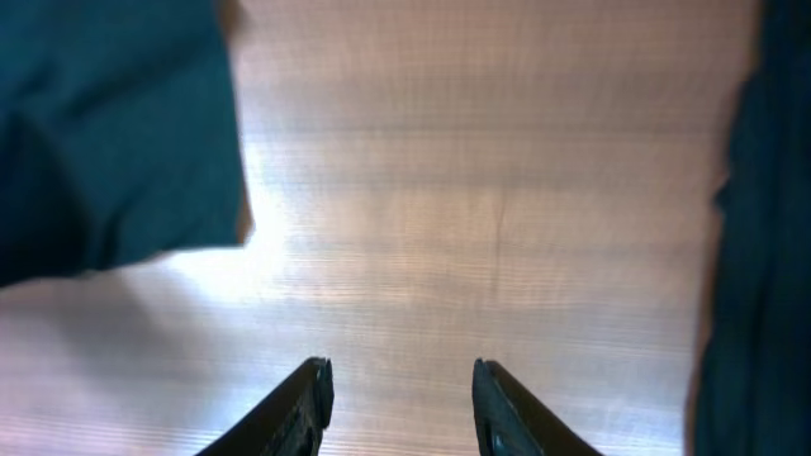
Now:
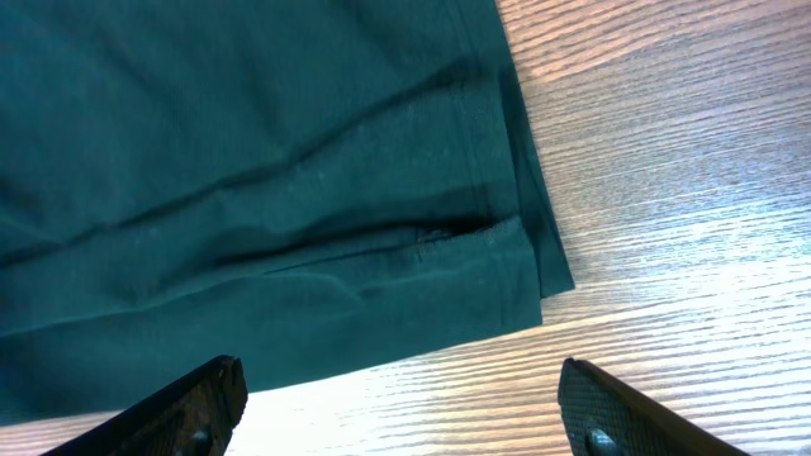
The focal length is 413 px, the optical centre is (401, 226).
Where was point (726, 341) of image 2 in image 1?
out of view
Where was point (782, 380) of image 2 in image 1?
out of view
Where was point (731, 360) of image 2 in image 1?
out of view
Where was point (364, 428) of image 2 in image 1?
out of view
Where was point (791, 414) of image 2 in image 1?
out of view
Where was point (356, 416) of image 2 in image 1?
out of view
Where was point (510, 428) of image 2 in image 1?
out of view
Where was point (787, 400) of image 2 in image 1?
out of view
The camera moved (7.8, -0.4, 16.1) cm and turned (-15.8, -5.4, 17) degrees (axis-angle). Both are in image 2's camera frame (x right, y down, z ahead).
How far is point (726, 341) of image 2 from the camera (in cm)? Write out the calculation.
In image 1: out of view, so can't triangulate
Depth ≈ 20.5 cm
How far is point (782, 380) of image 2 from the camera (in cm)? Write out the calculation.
In image 1: out of view, so can't triangulate
Depth ≈ 20.7 cm
